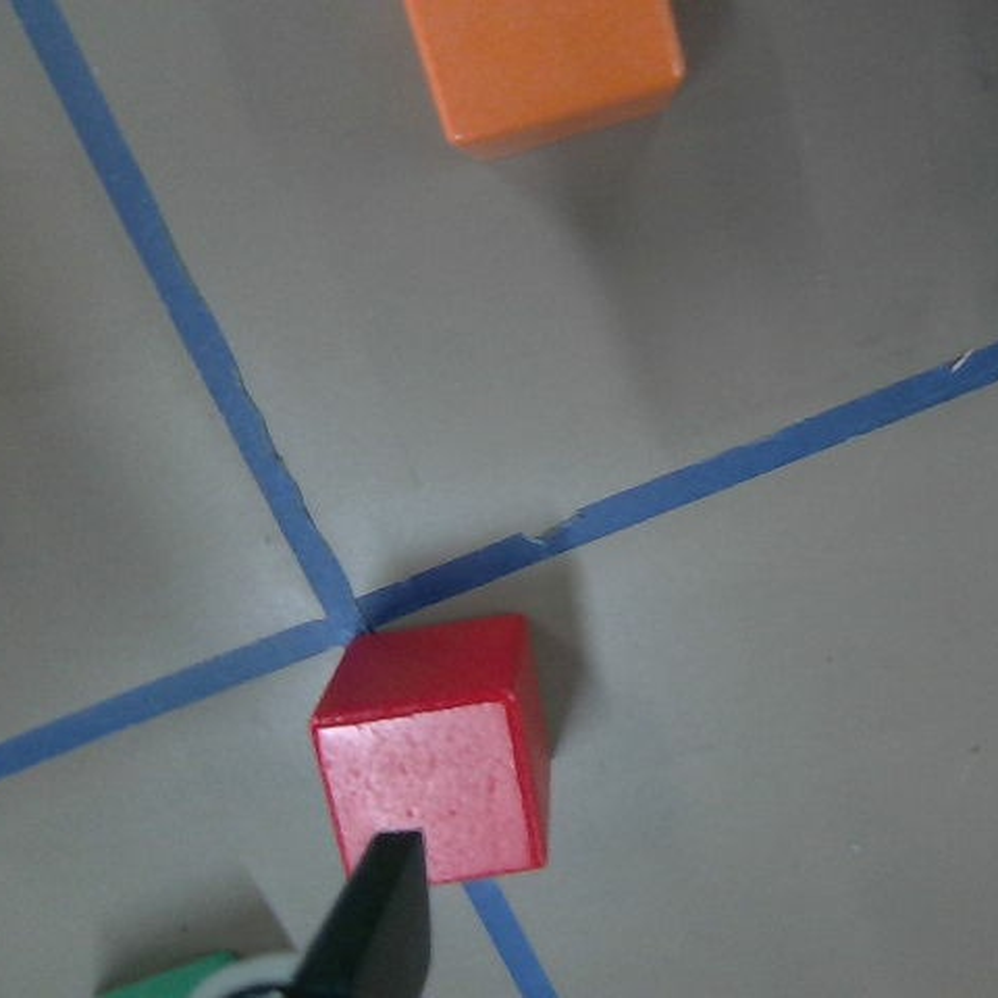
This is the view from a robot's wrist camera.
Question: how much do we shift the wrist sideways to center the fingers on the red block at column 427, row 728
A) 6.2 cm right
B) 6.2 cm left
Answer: B

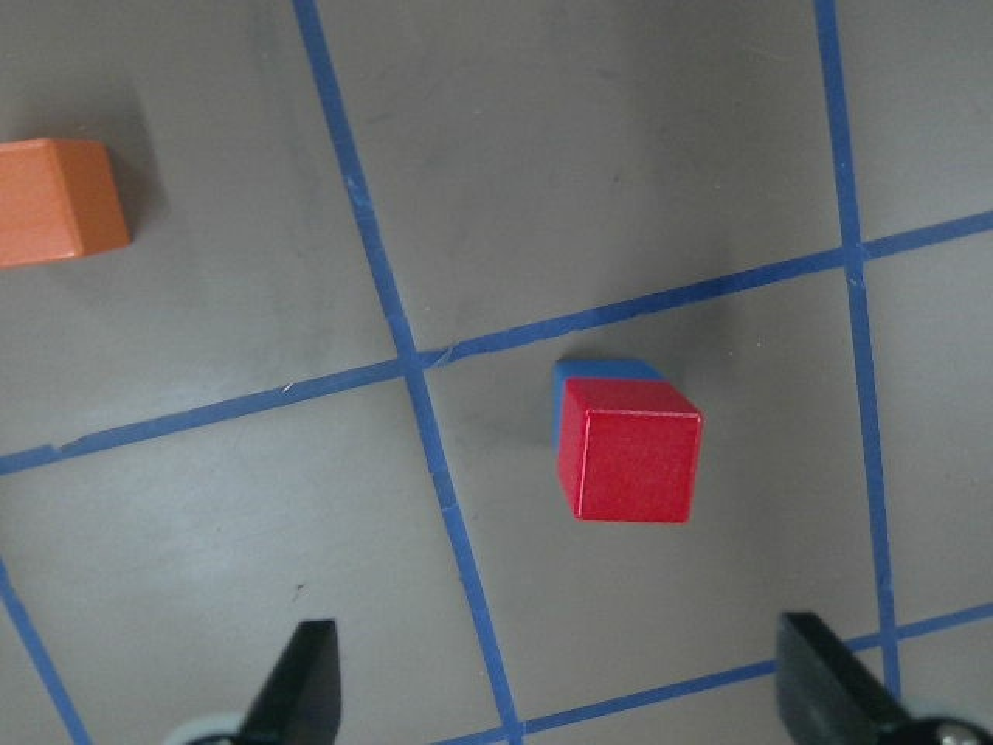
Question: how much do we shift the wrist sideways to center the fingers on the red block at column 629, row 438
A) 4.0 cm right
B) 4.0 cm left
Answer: A

